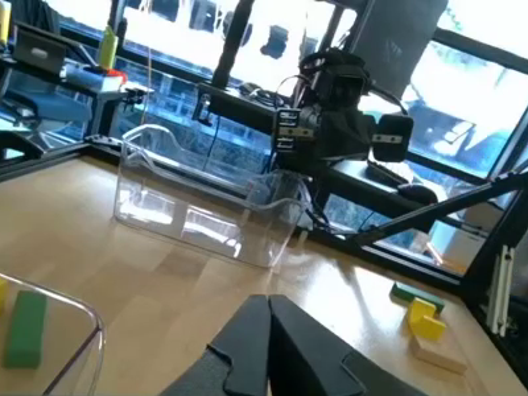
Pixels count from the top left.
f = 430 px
To set a sponge in the opposite half of the image from the green block located at [21, 355], should the robot put it in the right or left half?
1. left
2. right
Answer:
2
If air were blown at the green block located at [21, 355] from the outside inward toward the photo's middle, which way would the green block located at [21, 355] be pushed, left or right?
1. right
2. left
Answer:
1
